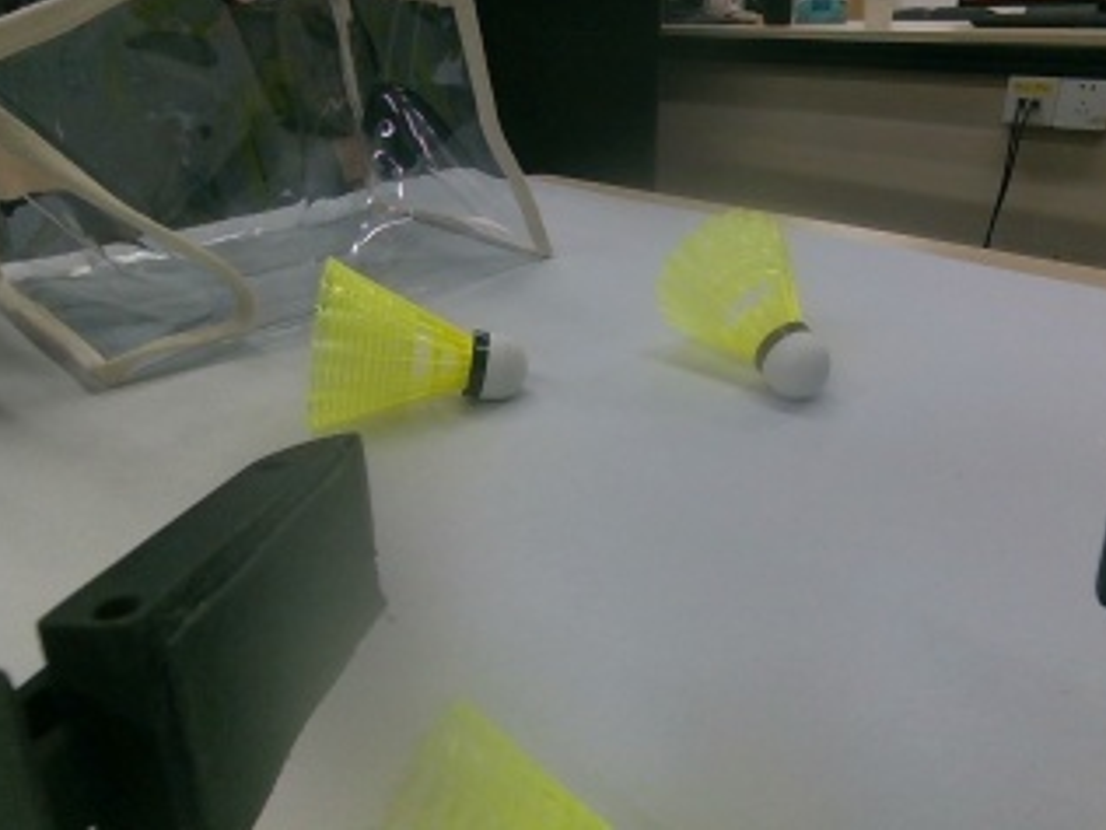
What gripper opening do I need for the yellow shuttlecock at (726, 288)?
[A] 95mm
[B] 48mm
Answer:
B
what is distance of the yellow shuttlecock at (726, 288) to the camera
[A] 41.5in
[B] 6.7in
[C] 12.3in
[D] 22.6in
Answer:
C
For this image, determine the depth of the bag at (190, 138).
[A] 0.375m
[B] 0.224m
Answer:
A
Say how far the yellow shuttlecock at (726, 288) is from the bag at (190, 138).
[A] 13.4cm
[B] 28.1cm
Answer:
B
